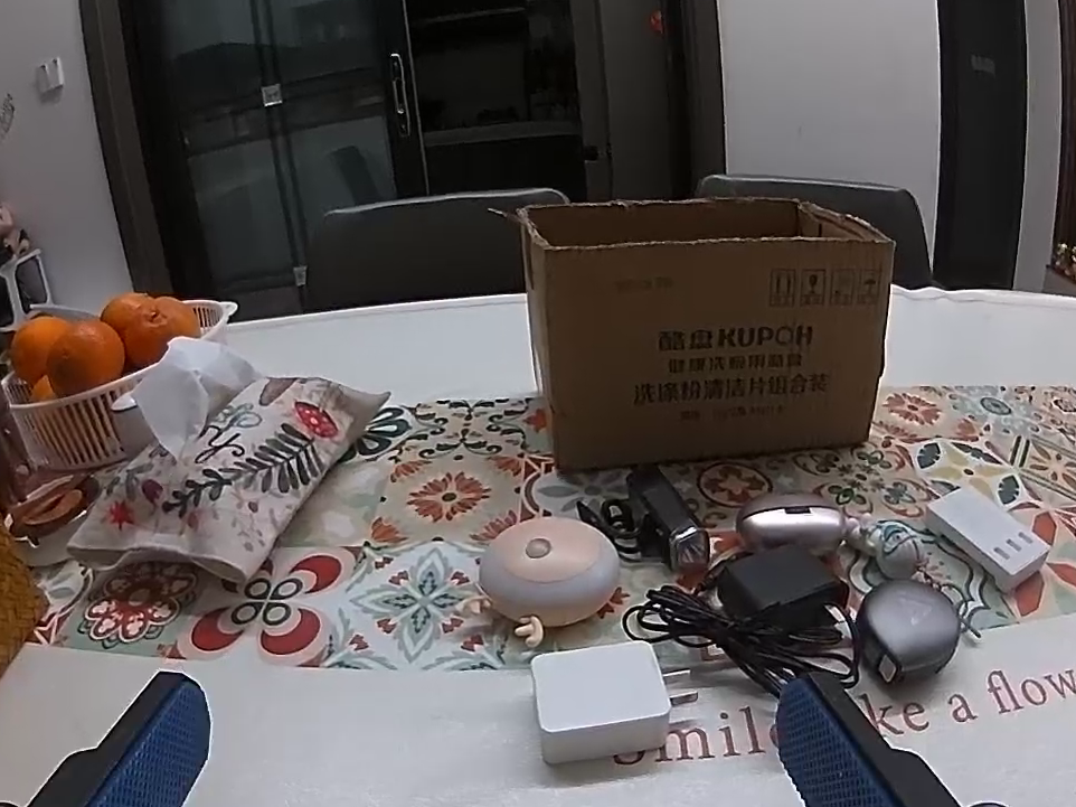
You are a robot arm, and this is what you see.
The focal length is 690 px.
Please check if the white power adapter @ <602, 698>'s width goes beyond 10 cm.
A. Yes
B. No
B
Of the two, the white power adapter @ <602, 698> and the cardboard box @ <689, 329>, which one is farther back?
A. the white power adapter
B. the cardboard box
B
